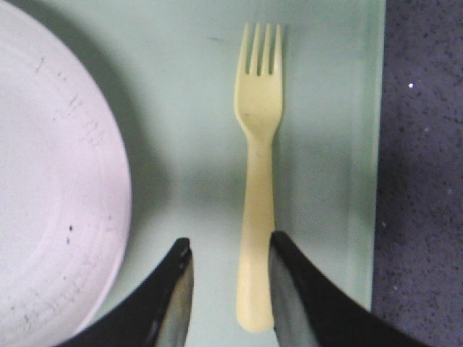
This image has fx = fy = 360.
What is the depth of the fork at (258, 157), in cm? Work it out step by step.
True span ≈ 16.0 cm
Edge pixels: (258, 23), (258, 331)
Span in pixels = 331 - 23 = 308 px
Distance from the camera = focal length × true span / span in pixels = 360 × 16.0 / 308 = 18.7 cm
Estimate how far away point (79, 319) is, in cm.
16.3
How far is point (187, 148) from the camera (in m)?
0.187
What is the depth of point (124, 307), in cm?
7.5
